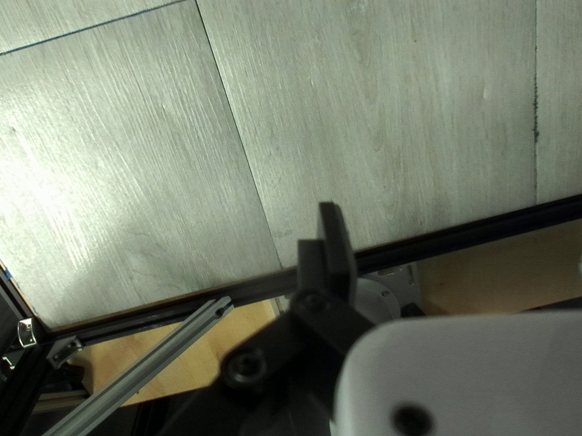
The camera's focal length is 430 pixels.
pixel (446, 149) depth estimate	470 millimetres.
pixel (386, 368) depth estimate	76 millimetres.
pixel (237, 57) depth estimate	411 millimetres.
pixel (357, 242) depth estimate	514 millimetres.
